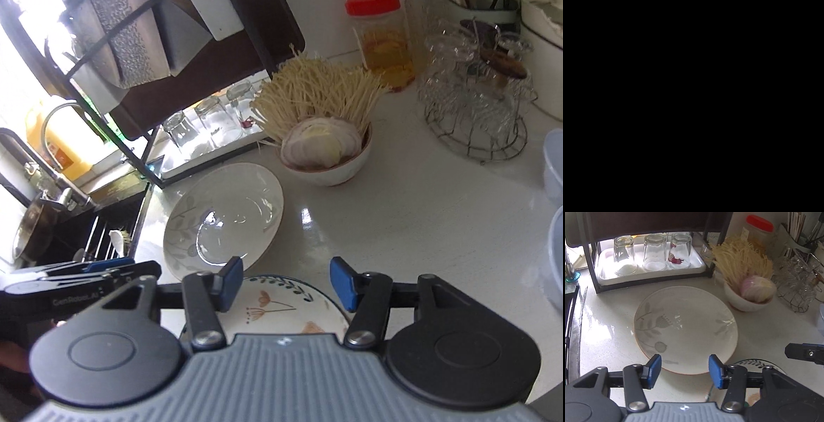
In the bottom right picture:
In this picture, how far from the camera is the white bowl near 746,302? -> Maybe 30.5 cm.
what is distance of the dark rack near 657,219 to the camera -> Its depth is about 31.3 cm.
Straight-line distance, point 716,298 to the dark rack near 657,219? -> Best guess: 22.5 cm.
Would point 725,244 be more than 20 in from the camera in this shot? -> nope
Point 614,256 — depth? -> 34.0 cm or so.
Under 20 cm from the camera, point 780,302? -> nope
